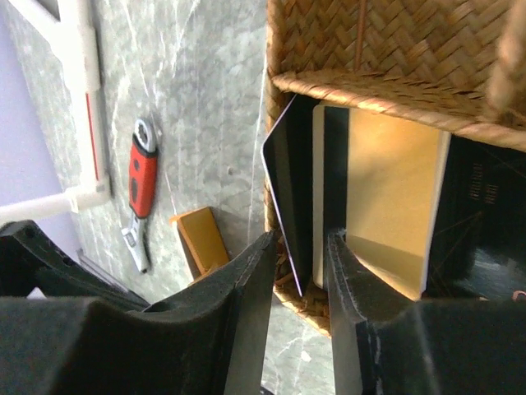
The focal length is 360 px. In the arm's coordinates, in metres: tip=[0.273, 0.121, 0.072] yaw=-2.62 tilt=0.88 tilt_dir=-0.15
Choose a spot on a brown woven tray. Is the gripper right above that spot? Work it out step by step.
Brown woven tray: pixel (523, 74)
Spot straight below the gripper: (328, 226)
Offset right in the image ≈ 0.066 m
Offset up in the image ≈ 0.067 m
Image right, in the arm's axes = (cos(yaw), sin(yaw)) = (cos(-2.62), sin(-2.62)) = (-0.867, -0.498)
Image up, in the arm's axes = (-sin(yaw), cos(yaw)) = (0.498, -0.867)
Move = offset right * image right + offset up * image up = 0.066 * (-0.867, -0.498) + 0.067 * (0.498, -0.867) = (-0.024, -0.091) m
New position = tip + move = (0.273, 0.121) + (-0.024, -0.091) = (0.249, 0.030) m
Length of the move = sqrt((-0.024)^2 + (-0.091)^2) = 0.094 m
Lined up (within 0.02 m)? 0.094 >= 0.02, so no
